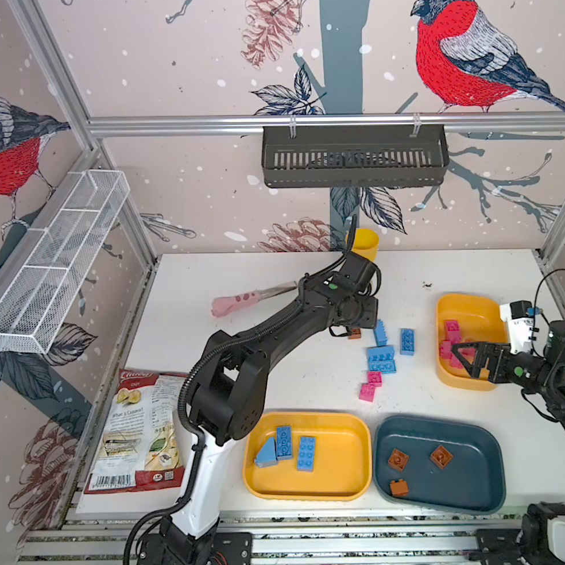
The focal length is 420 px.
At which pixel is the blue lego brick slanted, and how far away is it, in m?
(267, 456), 0.838 m
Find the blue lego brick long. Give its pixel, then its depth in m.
(284, 449), 0.852 m
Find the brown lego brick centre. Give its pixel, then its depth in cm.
(441, 456), 84.5 cm
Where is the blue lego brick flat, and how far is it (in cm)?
(306, 448), 86.1 cm
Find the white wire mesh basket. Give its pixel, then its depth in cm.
(97, 194), 95.5 cm
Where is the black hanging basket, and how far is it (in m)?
(319, 159), 1.094 m
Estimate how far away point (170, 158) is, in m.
1.042
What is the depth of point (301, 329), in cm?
63.6
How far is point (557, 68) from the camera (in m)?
0.903
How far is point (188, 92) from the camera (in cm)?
93.8
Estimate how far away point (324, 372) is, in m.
0.994
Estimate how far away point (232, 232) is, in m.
1.237
